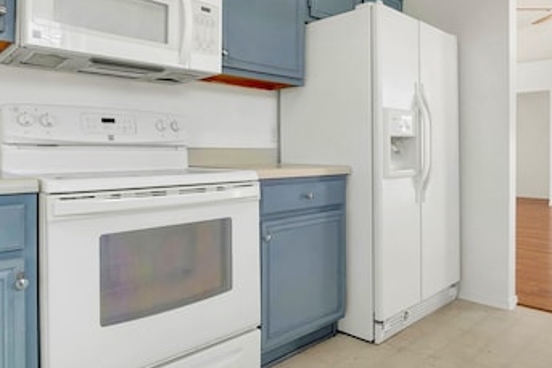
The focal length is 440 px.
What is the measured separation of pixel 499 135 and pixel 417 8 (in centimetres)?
115

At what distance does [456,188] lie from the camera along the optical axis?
2899 mm

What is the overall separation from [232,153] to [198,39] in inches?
30.6

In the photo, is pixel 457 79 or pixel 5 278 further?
pixel 457 79

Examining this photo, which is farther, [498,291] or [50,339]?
[498,291]

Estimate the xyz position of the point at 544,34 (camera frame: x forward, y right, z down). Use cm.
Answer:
(598, 401, -223)

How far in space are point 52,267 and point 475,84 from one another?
2.61 meters

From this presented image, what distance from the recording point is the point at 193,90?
247cm

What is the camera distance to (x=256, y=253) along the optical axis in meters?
2.00

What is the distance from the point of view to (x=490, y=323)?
260 cm

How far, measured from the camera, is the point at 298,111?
2.69 metres

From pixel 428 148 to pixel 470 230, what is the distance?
778mm

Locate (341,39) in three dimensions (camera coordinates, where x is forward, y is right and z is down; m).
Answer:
(2.41, 0.38, -0.82)

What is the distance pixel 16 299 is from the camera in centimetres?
147

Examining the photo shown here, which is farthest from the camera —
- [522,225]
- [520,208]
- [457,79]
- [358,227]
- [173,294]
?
[520,208]

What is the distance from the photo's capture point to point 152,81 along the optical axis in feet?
7.44

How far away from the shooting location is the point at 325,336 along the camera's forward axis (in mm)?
2524

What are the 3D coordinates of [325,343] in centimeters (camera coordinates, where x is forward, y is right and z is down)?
(248, 29, 86)

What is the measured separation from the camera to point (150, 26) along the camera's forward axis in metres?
1.91

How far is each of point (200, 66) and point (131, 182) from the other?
2.28 feet

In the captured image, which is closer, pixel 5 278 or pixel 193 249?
pixel 5 278

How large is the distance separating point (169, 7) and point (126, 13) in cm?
19

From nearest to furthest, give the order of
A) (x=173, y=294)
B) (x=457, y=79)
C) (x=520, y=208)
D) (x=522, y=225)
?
(x=173, y=294), (x=457, y=79), (x=522, y=225), (x=520, y=208)
